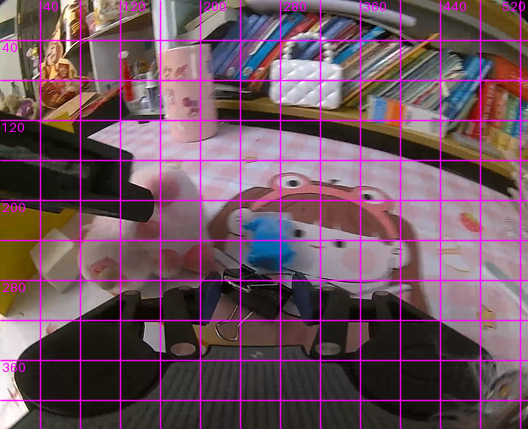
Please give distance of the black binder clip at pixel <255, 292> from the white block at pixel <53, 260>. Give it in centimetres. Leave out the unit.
16.7

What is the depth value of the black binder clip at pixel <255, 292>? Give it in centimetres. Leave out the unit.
14.3

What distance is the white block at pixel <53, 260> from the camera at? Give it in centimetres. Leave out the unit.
15.1

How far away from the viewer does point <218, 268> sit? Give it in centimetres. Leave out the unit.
18.6

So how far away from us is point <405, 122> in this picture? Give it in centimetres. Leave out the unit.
33.0

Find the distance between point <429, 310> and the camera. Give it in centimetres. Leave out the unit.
14.2

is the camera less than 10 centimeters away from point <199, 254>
No

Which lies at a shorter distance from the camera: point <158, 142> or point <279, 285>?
point <279, 285>

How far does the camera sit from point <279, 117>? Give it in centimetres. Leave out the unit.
43.8

